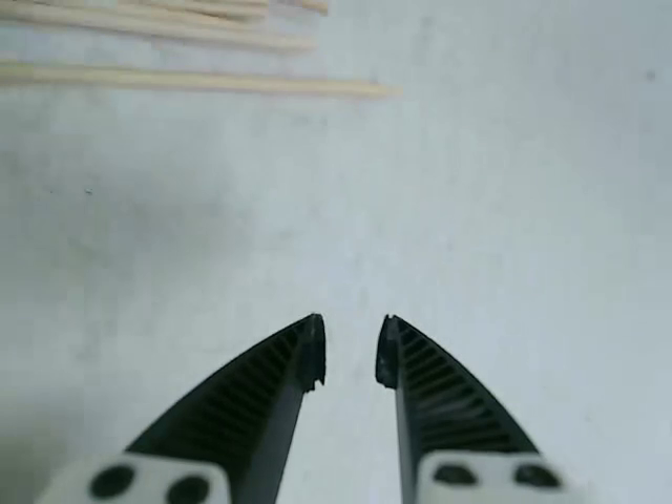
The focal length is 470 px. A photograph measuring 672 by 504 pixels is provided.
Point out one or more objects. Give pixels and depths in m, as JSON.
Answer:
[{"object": "loose chopsticks", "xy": [189, 80], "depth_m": 0.193}]

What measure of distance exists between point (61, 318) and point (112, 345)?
1.9 cm

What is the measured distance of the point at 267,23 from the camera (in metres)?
0.206

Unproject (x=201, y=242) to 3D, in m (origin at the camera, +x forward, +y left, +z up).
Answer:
(0.187, 0.058, 0.004)

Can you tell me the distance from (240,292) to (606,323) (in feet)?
0.630

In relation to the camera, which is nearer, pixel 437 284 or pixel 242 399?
pixel 242 399

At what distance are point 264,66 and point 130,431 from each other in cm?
15.3

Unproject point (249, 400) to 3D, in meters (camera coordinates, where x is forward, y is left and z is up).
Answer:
(0.097, 0.020, -0.030)

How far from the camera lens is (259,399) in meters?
0.098

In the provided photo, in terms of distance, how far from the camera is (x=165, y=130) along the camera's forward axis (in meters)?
0.186

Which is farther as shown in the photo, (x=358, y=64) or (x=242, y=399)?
(x=358, y=64)

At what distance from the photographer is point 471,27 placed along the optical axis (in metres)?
0.244

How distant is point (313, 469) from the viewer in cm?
19.8

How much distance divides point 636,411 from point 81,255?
11.02 inches

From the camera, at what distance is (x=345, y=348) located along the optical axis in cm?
20.4

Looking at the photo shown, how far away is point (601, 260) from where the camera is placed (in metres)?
0.253

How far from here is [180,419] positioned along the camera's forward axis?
0.298 ft
